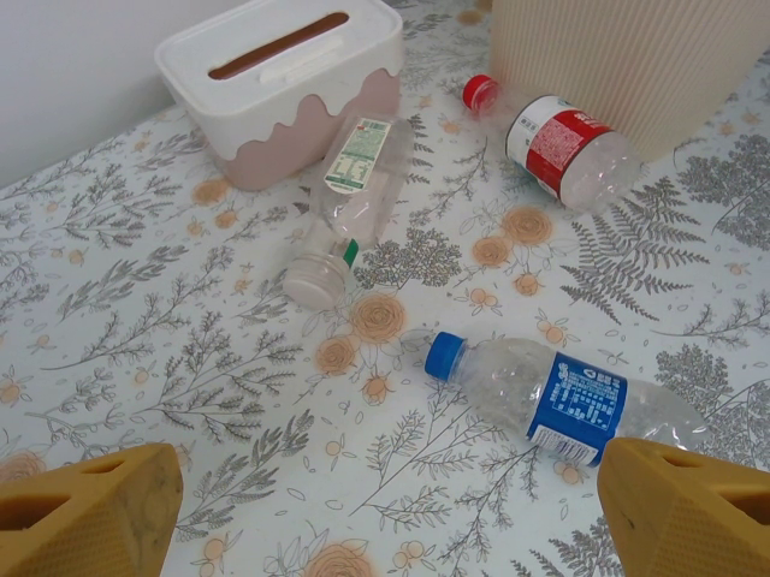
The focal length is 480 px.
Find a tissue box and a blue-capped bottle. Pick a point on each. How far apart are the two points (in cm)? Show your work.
Tissue box: pixel (271, 72), depth ≈ 36.7 cm
Blue-capped bottle: pixel (531, 390), depth ≈ 26.6 cm
Difference in the image plane ≈ 28.2 cm
Depth difference = 36.7 - 26.6 = 10.1 cm
Distance = √(difference in the image plane² + depth difference²) = √(28.2² + 10.1²) = 30.0 cm
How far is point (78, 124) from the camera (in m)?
0.486
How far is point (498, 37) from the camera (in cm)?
42.3
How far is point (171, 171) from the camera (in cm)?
43.9
